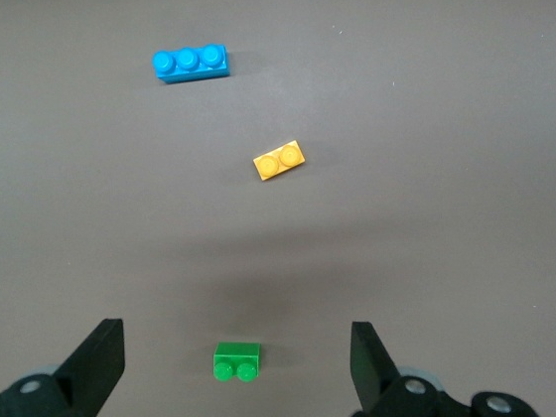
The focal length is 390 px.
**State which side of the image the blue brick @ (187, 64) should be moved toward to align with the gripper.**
right

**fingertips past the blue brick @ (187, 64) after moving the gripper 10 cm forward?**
nope

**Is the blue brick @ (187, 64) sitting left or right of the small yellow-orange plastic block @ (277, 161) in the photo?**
left

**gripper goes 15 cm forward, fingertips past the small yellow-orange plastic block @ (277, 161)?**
nope

